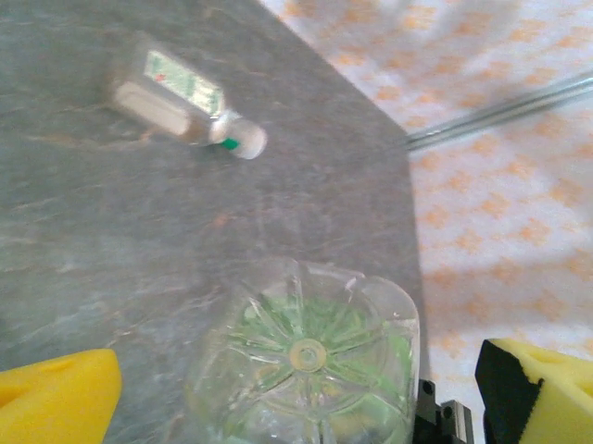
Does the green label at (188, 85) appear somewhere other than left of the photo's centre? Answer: No
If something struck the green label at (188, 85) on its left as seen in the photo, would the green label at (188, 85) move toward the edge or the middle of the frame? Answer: The middle
